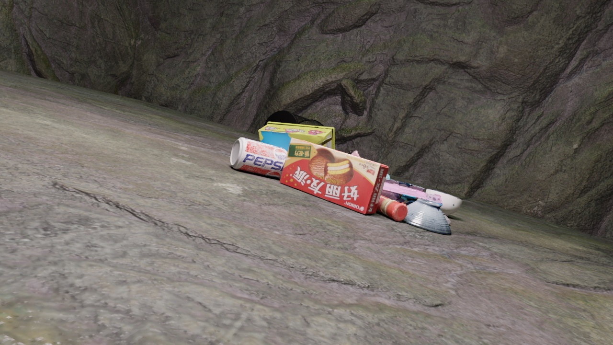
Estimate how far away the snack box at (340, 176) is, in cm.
100.3
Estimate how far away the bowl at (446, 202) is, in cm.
137.2
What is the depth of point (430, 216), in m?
1.000
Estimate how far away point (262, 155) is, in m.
1.045
